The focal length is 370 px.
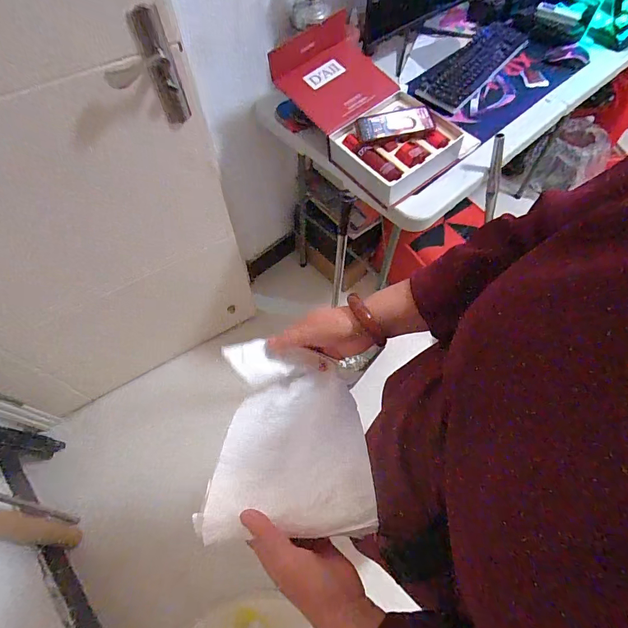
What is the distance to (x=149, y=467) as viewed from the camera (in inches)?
53.58

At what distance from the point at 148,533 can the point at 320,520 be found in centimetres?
118.9

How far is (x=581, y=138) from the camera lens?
5.490 feet

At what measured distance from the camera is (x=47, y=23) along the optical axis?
0.661 metres

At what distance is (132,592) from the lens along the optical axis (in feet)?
3.624

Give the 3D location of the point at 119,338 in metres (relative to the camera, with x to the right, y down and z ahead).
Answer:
(-0.710, 0.090, 1.351)

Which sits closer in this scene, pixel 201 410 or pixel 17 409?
pixel 17 409

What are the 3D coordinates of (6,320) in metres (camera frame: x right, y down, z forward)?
(-0.904, 0.020, 1.084)

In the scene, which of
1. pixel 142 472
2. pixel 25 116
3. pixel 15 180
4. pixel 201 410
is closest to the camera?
pixel 25 116

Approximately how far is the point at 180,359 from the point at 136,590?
74.5cm

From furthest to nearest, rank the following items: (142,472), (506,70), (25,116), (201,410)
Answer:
(201,410)
(142,472)
(506,70)
(25,116)

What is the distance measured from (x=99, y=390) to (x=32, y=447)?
0.840 feet

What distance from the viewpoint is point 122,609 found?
1.060 metres

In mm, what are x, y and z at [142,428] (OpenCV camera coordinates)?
(-647, 431, 1398)

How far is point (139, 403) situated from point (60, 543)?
47.3cm

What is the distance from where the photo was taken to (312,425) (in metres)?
0.421

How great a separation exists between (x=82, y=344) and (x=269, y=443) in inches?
44.92

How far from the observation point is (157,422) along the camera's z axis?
4.682 feet

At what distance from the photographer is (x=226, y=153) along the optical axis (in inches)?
43.59

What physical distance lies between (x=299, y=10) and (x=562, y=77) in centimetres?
75.0

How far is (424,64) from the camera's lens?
1.145 m

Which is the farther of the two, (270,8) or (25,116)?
(270,8)
